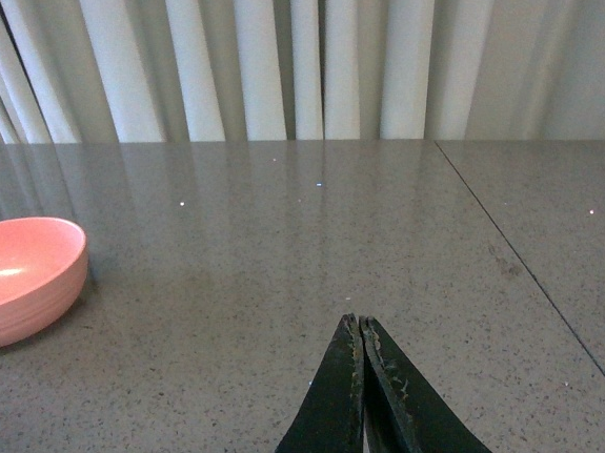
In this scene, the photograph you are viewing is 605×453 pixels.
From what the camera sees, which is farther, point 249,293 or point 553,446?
point 249,293

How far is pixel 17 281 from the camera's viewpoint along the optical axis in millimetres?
365

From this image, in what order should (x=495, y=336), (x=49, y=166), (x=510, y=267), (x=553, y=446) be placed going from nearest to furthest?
(x=553, y=446)
(x=495, y=336)
(x=510, y=267)
(x=49, y=166)

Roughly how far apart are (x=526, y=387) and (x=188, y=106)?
0.616 m

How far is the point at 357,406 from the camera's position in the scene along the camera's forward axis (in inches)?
2.75

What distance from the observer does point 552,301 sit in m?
0.340

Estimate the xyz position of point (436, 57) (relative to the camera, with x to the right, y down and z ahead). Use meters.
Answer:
(0.213, -0.270, 0.665)

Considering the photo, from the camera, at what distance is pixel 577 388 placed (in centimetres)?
26.4

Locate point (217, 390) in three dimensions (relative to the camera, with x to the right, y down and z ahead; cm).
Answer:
(-5.5, 10.6, 27.0)

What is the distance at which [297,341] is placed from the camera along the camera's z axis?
30.7 cm

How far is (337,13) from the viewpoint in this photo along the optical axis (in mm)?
602

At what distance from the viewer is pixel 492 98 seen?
69.3cm

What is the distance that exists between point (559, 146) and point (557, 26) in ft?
0.603

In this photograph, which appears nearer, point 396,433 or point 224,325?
point 396,433

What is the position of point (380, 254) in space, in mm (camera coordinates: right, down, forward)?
(75, 28, 405)

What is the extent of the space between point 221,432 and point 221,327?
90mm

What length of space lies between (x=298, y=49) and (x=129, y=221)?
1.172ft

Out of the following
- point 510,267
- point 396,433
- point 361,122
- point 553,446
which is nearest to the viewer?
point 396,433

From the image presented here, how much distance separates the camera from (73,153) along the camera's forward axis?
2.188 feet

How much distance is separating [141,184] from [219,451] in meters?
0.415

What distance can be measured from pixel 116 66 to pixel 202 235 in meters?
0.383

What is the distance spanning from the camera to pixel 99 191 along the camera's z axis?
1.798ft

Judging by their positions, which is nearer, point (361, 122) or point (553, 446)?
point (553, 446)
